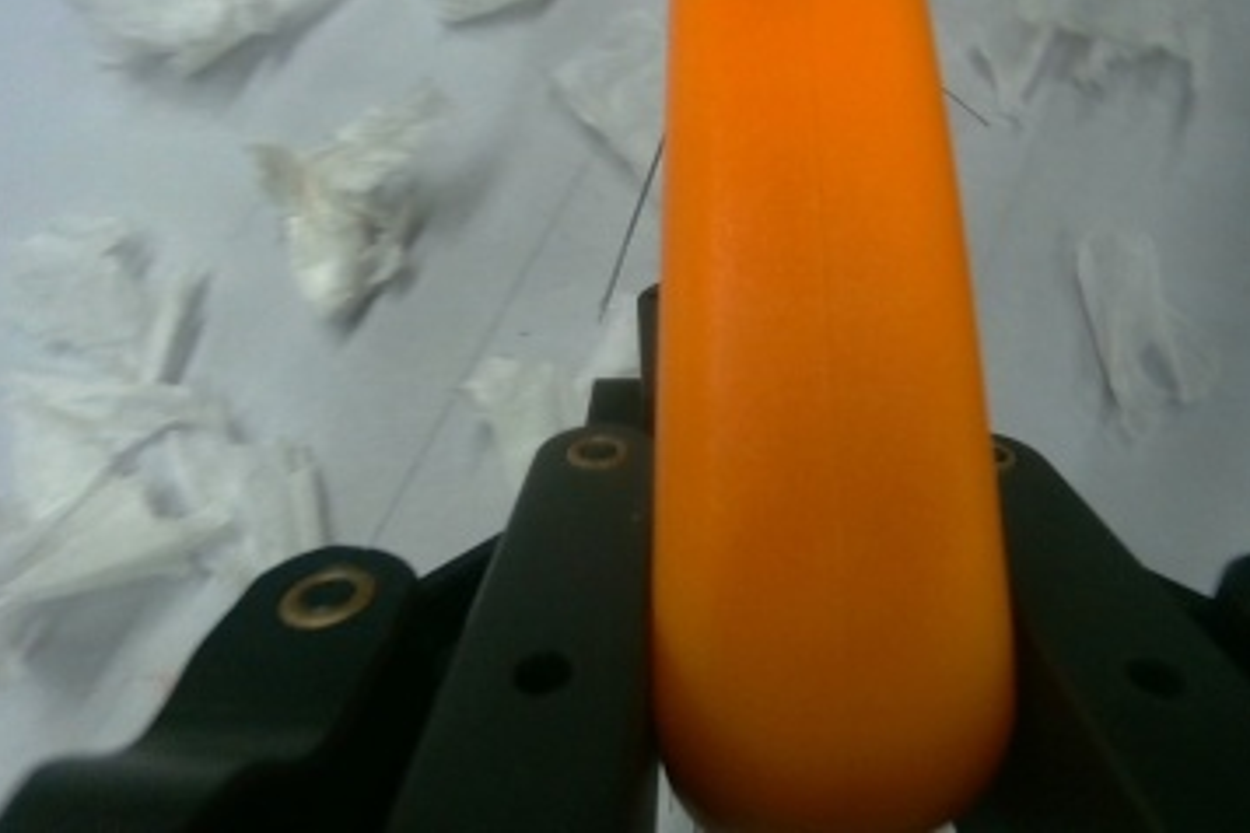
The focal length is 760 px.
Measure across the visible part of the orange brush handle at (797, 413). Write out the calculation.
Physical size ≈ 2.8 cm
Edges: (660, 413), (982, 413)
Size in pixels = 982 − 660 = 322 px
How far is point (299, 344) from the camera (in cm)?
16.3
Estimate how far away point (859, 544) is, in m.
0.059
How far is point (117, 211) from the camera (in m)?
0.173
